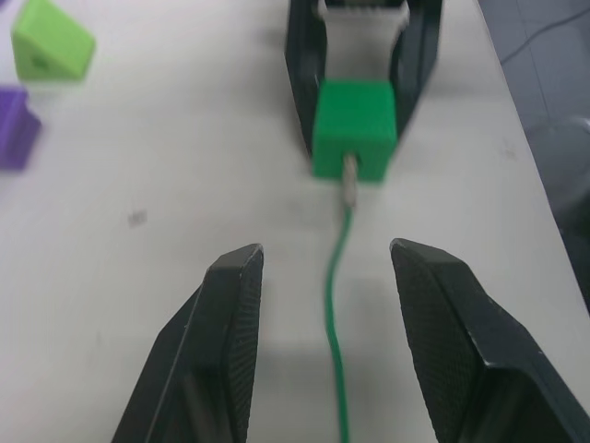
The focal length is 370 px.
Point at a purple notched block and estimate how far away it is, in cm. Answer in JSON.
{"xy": [19, 125], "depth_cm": 14.7}
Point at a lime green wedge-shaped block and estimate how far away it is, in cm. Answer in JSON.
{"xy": [52, 46], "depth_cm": 16.4}
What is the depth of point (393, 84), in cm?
13.8
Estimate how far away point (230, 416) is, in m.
0.062
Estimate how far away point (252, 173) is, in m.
0.147
